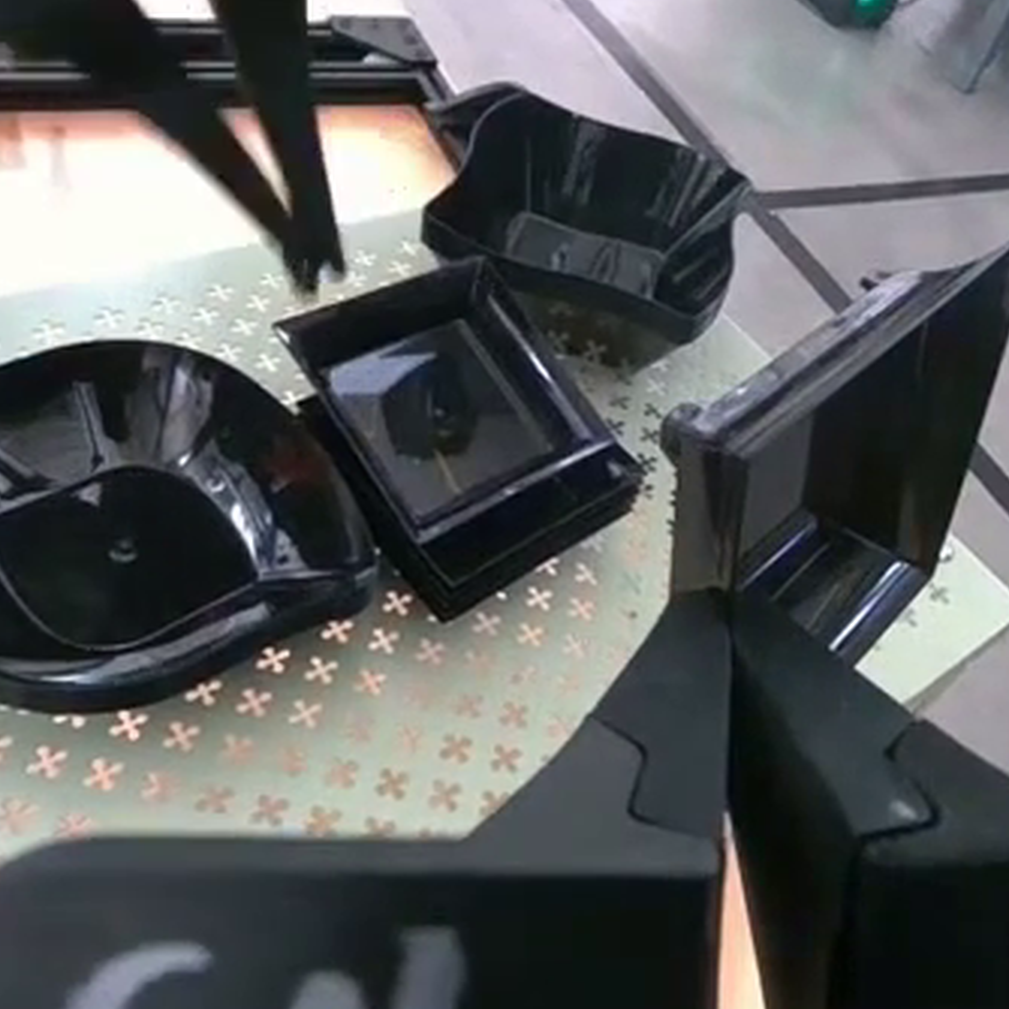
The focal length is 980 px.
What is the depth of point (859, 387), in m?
0.120
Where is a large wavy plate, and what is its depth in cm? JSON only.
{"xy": [109, 519], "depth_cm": 22.2}
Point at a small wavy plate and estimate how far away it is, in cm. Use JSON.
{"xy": [573, 203], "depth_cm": 33.9}
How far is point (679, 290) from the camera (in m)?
0.306
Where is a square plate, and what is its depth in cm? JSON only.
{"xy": [459, 426], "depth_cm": 25.2}
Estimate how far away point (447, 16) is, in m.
2.516
